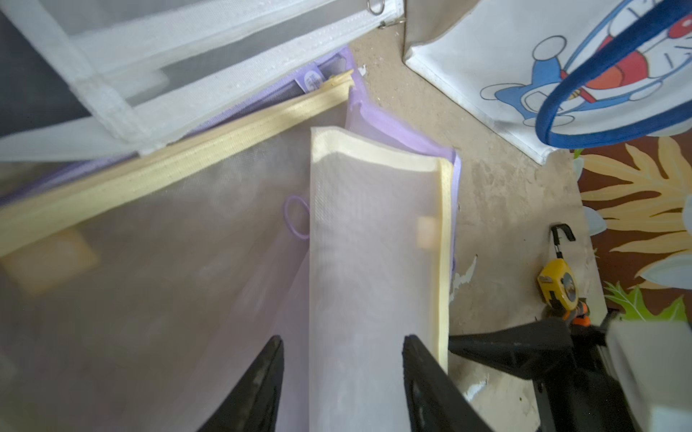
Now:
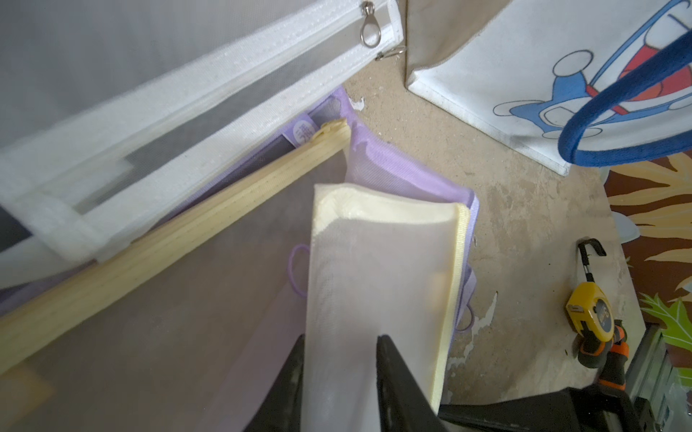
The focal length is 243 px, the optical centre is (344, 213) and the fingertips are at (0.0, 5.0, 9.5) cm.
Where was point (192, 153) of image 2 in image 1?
[221, 75]
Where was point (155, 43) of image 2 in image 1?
out of view
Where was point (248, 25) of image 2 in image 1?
out of view
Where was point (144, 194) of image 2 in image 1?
[181, 101]
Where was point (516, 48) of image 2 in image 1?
[502, 30]
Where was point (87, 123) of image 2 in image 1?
[140, 29]
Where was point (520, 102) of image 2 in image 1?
[504, 85]
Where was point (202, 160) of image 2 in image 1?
[229, 83]
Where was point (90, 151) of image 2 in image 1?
[141, 53]
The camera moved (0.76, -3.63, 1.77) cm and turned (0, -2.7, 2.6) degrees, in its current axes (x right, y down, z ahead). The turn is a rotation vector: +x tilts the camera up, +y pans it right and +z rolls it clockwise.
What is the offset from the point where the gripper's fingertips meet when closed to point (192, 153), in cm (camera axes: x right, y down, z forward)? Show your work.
In image 1: (221, 75)
Lens distortion: small, but non-square pixels can throw off triangulation
Depth by eye ≈ 10.2 cm
Right of the camera = (x − centre x) × depth / focal length = (192 − 344) × 10.2 / 243 = -6.4 cm
Down from the camera = (y − centre y) × depth / focal length = (153 − 213) × 10.2 / 243 = -2.5 cm
Offset = (right, down, depth) − fingertips = (-6.4, -2.5, 10.2) − (0.0, 5.0, 9.5) = (-6.4, -7.5, 0.7) cm
Is that point where the fingertips would close? no
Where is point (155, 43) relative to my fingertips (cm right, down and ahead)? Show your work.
In image 1: out of view, so can't triangulate
Depth by eye ≈ 9.3 cm
Right of the camera ≈ -7.3 cm
Down from the camera ≈ -6.2 cm
Offset = (right, down, depth) − fingertips = (-7.3, -6.2, 9.3) − (0.0, 5.0, 9.5) = (-7.3, -11.2, -0.2) cm
Is that point where the fingertips would close? no
